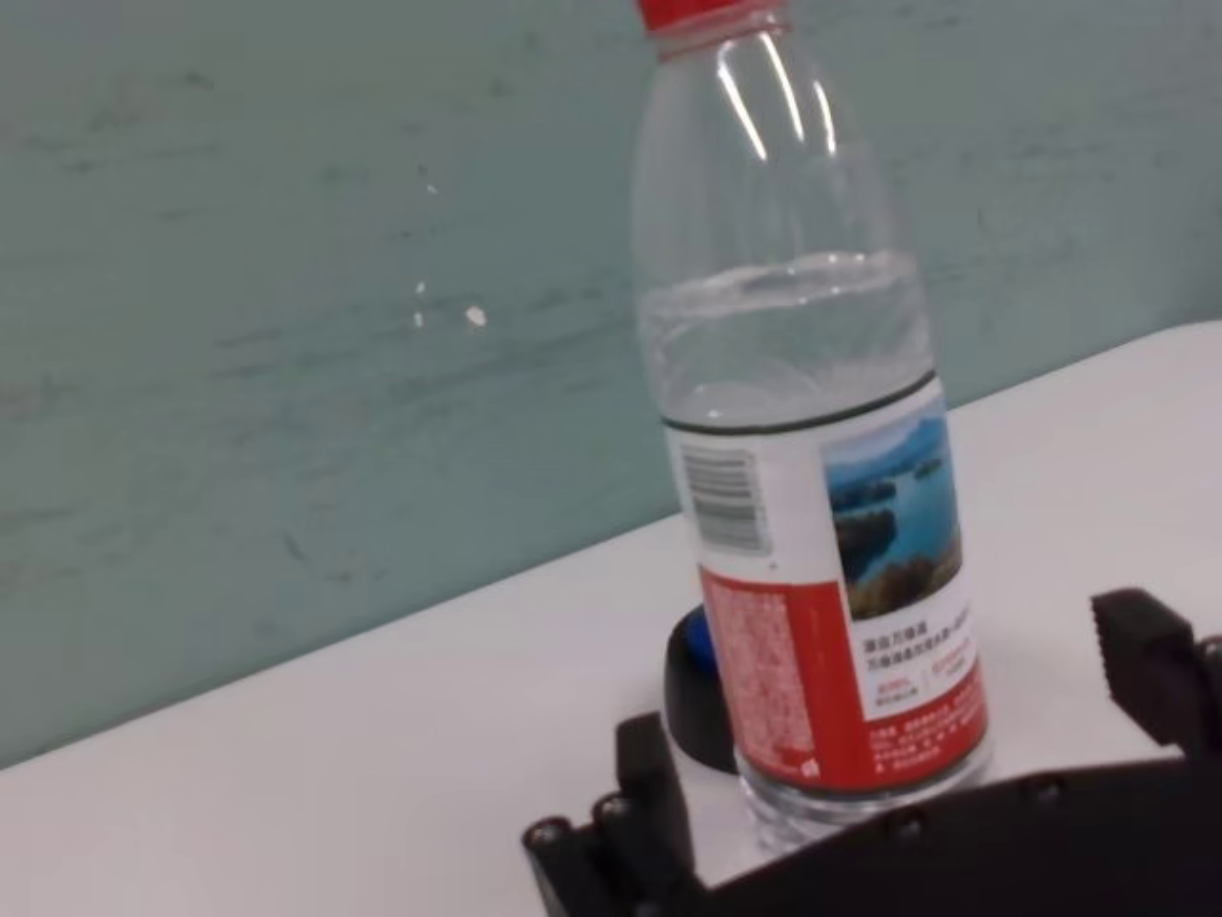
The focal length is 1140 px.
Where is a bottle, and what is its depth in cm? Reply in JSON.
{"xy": [783, 323], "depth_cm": 23.8}
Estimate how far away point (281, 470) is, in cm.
49.9
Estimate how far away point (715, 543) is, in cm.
25.9
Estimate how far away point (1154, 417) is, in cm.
57.7
